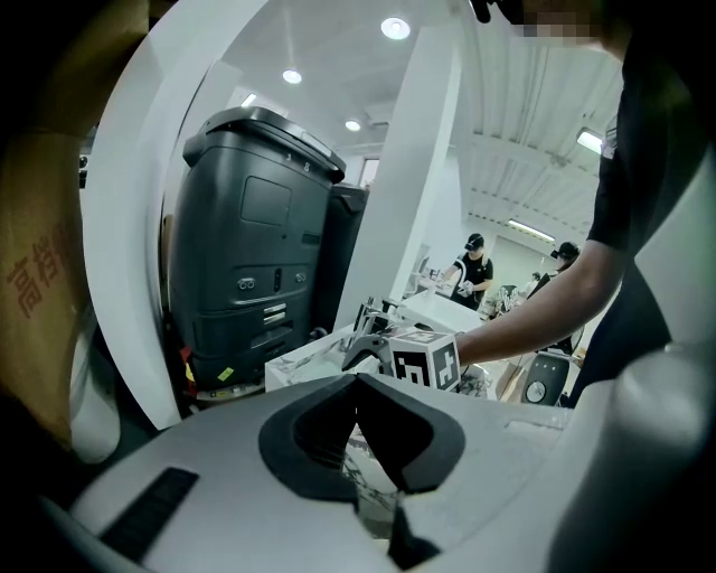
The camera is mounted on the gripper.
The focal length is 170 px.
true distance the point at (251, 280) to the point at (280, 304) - 0.168m
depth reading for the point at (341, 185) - 0.930m
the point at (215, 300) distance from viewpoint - 0.405m
